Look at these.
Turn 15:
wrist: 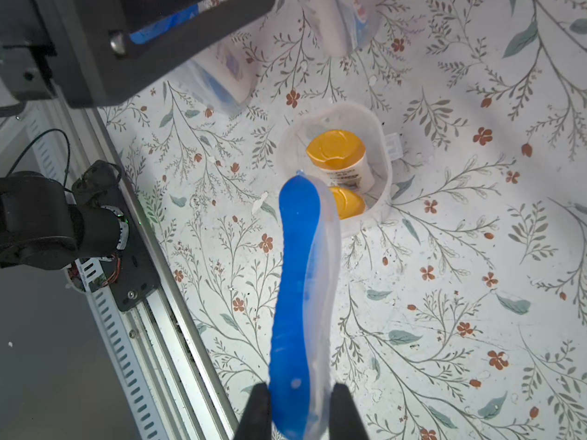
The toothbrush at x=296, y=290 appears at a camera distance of 0.099 m.
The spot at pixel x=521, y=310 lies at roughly 0.280 m from the camera.
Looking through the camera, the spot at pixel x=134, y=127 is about 0.455 m away.
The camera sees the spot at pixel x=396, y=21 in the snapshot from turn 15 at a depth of 0.344 m.
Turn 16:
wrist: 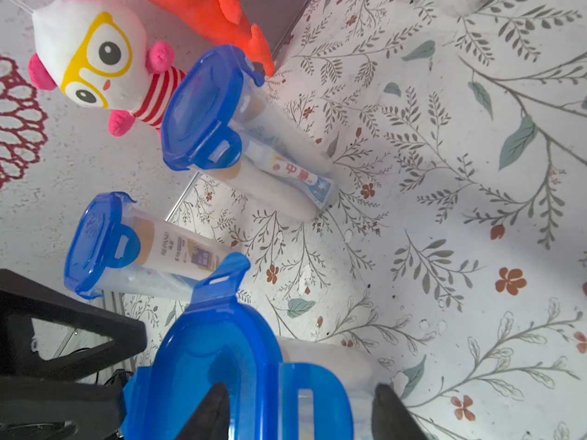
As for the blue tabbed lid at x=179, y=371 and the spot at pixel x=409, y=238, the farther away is the spot at pixel x=409, y=238.
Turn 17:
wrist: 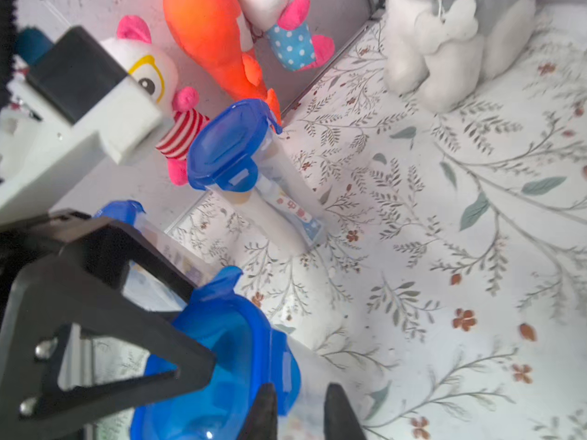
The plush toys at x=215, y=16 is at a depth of 0.397 m.
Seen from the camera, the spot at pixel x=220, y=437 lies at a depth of 0.136 m.
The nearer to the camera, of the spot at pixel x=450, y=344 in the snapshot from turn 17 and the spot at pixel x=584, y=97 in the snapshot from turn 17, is the spot at pixel x=450, y=344 in the snapshot from turn 17.
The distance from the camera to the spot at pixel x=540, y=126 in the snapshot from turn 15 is 0.289 m.
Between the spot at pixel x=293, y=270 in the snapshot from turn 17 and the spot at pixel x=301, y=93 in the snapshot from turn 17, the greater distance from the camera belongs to the spot at pixel x=301, y=93 in the snapshot from turn 17.
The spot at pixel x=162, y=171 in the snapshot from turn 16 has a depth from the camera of 0.555 m.
